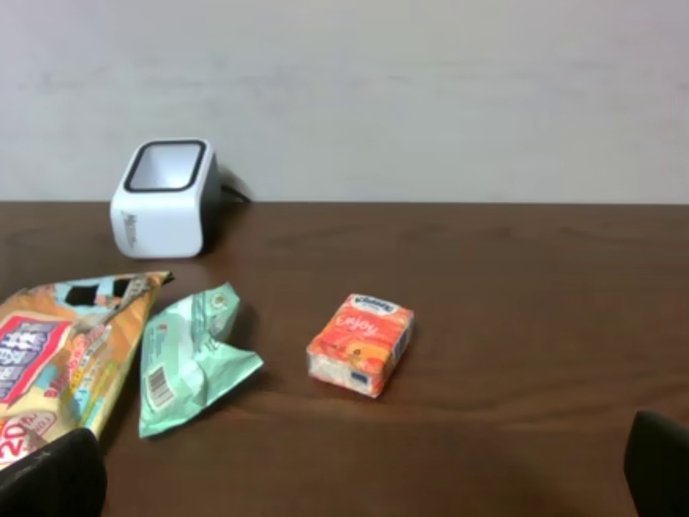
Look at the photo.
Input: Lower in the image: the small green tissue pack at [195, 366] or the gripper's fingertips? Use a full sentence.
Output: The gripper's fingertips are lower in the image.
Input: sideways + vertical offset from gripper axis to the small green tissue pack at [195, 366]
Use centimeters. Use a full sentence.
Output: The in-plane displacement from the gripper axis to the small green tissue pack at [195, 366] amounts to 10 cm left and 10 cm down.
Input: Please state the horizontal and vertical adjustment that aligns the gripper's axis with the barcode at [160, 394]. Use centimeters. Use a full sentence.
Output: To center the barcode at [160, 394] on the tool axis, the gripper moves 12 cm left and 12 cm down.
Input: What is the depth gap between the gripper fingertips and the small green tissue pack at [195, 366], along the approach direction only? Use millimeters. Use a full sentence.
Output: The approach depth from the fingertips to the small green tissue pack at [195, 366] is about 188 mm.
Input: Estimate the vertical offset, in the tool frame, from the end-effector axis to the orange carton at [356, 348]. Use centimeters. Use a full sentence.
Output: The TCP, moving up or down in the end effector's frame to center on the orange carton at [356, 348], needs to go 11 cm down.
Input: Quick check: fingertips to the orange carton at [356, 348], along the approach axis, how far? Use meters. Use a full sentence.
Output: The forward distance from the fingertips along the tool axis to the orange carton at [356, 348] is 0.21 m.
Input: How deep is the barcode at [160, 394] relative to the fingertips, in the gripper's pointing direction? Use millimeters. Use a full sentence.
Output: Along the gripper's pointing direction, the barcode at [160, 394] lies ahead of the fingertips by 181 mm.
